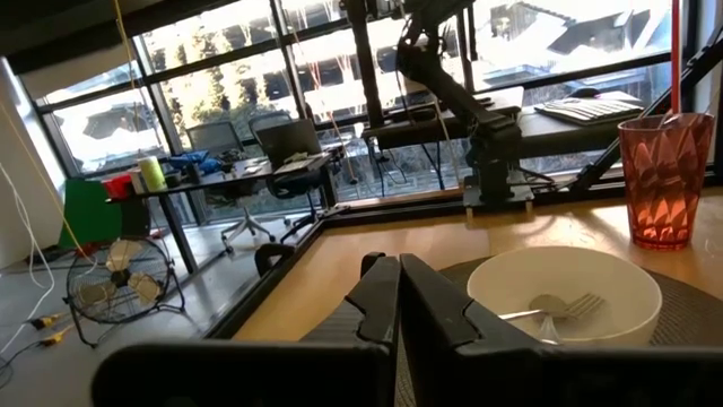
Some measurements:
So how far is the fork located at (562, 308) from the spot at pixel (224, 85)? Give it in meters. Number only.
3.75

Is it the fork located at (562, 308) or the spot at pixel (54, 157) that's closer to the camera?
fork located at (562, 308)

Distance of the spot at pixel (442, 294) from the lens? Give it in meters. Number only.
0.08

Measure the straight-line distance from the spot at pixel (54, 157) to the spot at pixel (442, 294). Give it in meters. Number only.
5.55

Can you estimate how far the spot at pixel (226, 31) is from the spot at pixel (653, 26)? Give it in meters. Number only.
3.45

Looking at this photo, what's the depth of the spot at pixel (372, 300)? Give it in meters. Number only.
0.07

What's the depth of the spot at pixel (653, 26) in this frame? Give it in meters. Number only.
2.59

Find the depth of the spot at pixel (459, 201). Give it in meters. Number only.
0.79

